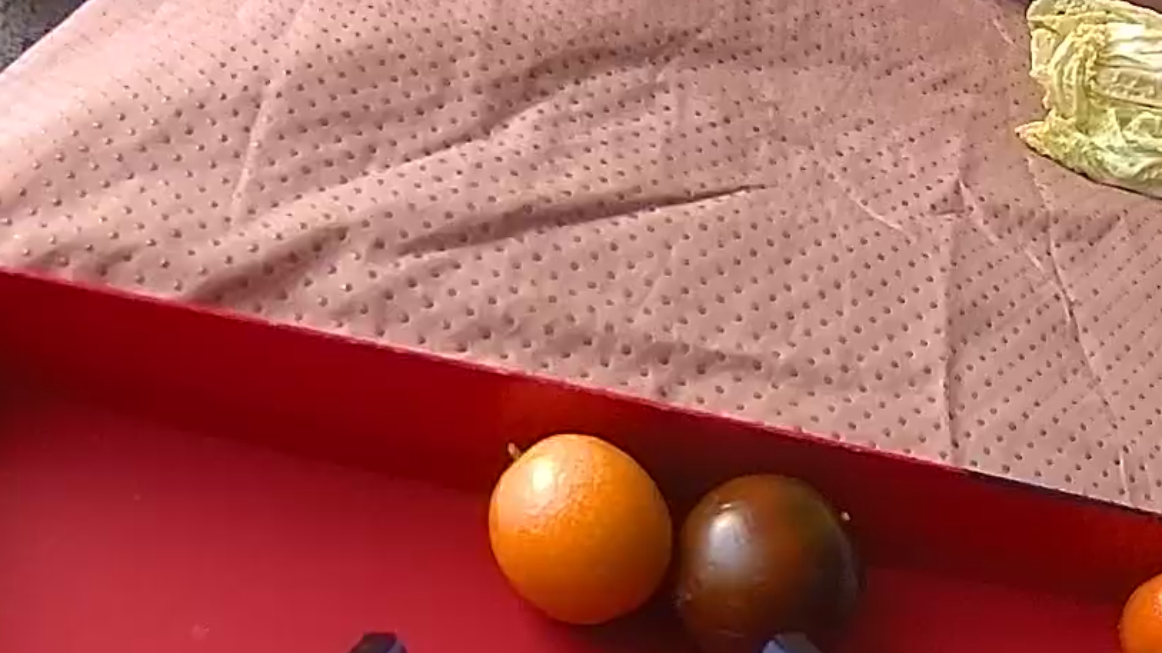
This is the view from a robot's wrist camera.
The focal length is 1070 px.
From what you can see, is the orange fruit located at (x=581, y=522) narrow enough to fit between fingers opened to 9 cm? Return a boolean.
True
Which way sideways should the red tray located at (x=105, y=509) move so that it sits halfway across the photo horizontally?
Right.
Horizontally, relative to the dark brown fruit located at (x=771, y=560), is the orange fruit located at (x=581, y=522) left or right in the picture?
Left.
